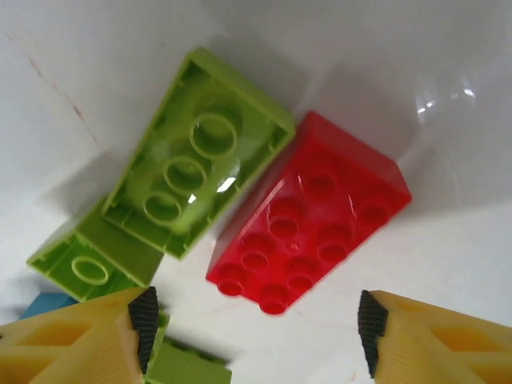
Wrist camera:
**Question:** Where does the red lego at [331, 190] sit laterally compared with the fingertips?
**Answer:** 18 millimetres right

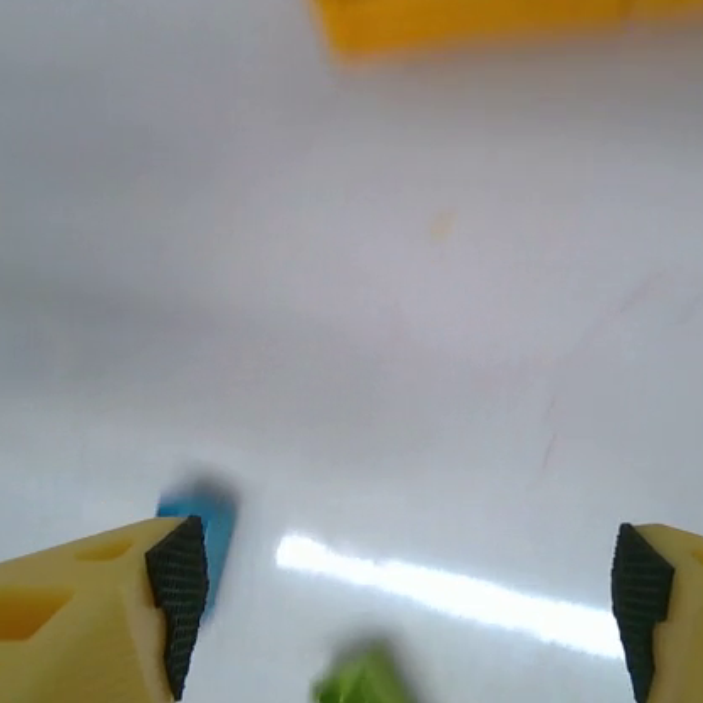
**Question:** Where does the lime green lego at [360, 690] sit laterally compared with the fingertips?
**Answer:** 20 millimetres left

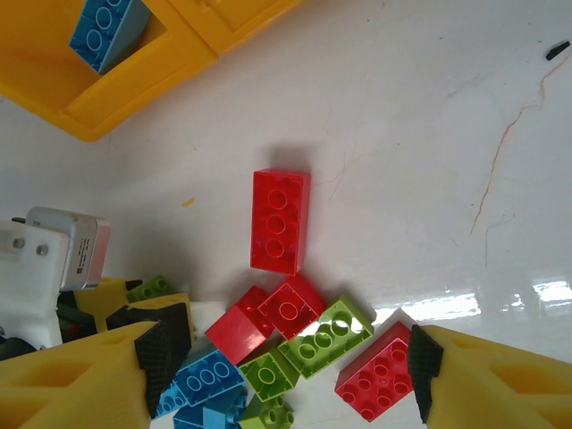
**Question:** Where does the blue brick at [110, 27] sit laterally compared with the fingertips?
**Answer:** 113 millimetres left

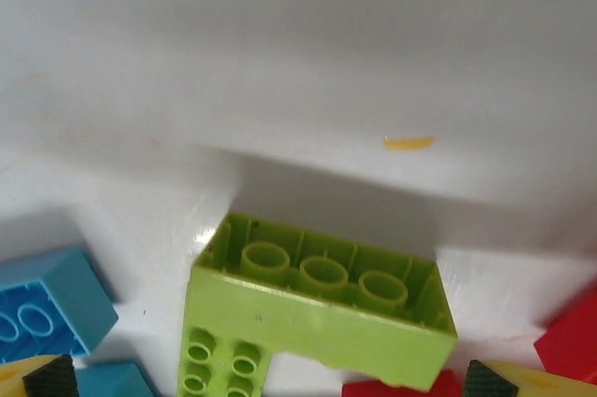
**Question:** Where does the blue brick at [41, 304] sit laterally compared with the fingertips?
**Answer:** 73 millimetres left

